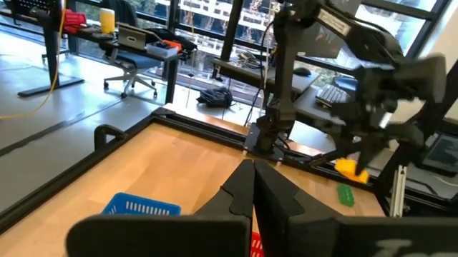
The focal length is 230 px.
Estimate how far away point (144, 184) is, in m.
0.50
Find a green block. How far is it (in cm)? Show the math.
Pixel: (344, 189)
Opposite edges: (342, 184), (348, 206)
Size in pixels = √((348 − 342)² + (206 − 184)²) = 23 px
True size ≈ 6.4 cm
Depth = focal length × true size / size in pixels = 230 × 6.4 / 23 = 64.0 cm
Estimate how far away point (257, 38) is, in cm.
307.5
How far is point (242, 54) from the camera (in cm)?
126.3
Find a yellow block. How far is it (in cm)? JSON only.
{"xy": [346, 164], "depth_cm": 46.4}
